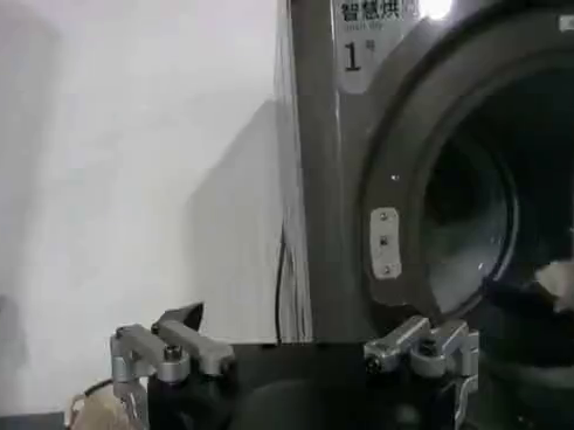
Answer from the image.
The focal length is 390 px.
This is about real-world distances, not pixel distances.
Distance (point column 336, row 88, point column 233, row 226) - 87 centimetres
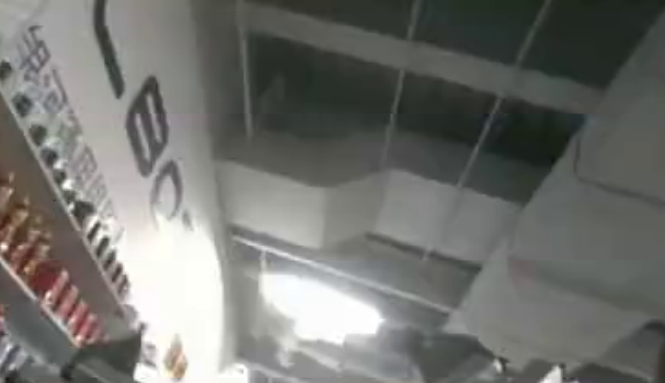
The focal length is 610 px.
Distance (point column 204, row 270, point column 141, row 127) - 282 centimetres
